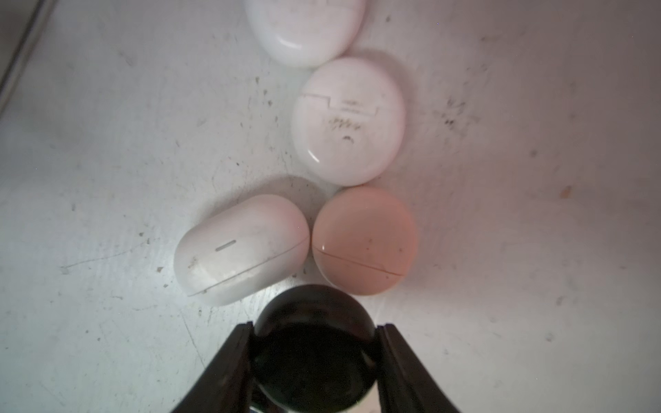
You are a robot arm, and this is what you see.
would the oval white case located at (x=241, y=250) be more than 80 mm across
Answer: Nope
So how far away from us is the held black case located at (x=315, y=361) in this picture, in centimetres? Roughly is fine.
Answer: The depth is 8 cm.
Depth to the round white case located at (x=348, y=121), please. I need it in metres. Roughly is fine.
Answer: Approximately 0.09 m.
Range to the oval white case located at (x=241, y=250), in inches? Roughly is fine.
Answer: It's about 4 in away.
